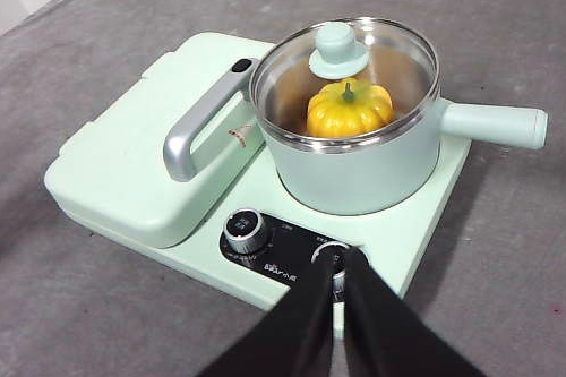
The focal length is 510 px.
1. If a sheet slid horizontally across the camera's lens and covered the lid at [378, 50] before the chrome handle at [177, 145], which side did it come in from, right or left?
right
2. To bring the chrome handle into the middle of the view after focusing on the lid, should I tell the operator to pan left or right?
left
